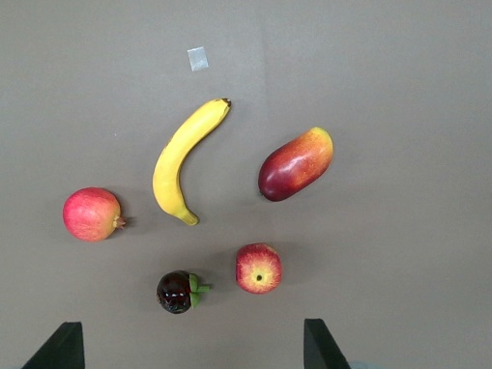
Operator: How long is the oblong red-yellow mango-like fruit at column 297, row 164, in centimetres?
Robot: Physically, the oblong red-yellow mango-like fruit at column 297, row 164 is about 11.5 centimetres in length.
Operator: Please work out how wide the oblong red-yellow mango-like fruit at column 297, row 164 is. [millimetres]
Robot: The oblong red-yellow mango-like fruit at column 297, row 164 measures 63 millimetres across.
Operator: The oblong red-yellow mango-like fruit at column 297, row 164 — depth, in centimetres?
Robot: Relative to the camera, the oblong red-yellow mango-like fruit at column 297, row 164 sits at a depth of 48.8 centimetres.
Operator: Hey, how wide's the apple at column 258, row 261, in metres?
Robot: A grasp on the apple at column 258, row 261 requires a jaw opening of about 0.063 metres.
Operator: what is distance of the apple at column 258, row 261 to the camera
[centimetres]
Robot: In camera coordinates, the apple at column 258, row 261 has a depth of 51.9 centimetres.
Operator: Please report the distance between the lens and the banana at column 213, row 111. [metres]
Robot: The range from the camera to the banana at column 213, row 111 is 0.510 metres.
